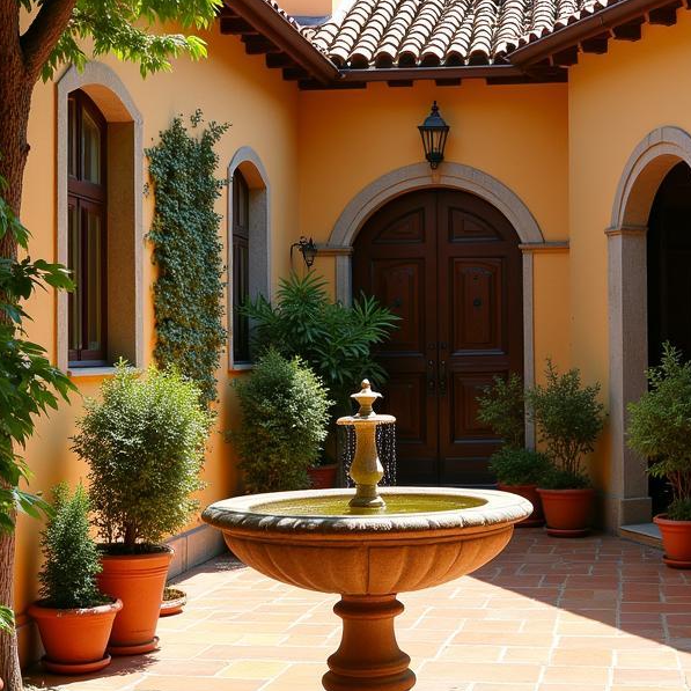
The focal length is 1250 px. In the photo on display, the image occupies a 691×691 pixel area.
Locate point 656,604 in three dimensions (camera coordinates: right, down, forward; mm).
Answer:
(1998, 1664, 7887)

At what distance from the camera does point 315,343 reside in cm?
1146

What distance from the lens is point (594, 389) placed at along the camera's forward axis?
11.1 m

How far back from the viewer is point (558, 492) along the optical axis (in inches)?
430

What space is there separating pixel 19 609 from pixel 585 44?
7285mm

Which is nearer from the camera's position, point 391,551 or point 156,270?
point 391,551

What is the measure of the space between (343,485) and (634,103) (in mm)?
4289

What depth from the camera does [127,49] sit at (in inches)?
259

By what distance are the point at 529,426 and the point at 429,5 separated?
205 inches

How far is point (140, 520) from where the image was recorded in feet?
22.8

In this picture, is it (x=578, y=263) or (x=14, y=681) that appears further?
(x=578, y=263)

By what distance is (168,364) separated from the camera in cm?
897

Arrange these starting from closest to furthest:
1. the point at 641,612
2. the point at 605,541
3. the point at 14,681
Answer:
1. the point at 14,681
2. the point at 641,612
3. the point at 605,541

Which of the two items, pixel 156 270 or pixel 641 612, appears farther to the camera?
pixel 156 270

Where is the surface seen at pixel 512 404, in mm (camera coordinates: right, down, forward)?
(1633, 579, 12148)

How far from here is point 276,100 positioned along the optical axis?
1227 cm

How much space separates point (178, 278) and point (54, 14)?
11.7 ft

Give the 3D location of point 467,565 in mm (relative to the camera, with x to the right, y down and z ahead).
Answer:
(491, 888, 4997)

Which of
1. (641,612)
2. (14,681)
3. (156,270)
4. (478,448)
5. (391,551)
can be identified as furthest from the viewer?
(478,448)

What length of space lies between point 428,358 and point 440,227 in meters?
1.38

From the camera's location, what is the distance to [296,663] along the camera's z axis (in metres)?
6.54

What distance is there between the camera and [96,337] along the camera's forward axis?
8428mm

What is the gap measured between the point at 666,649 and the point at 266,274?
6.24 metres
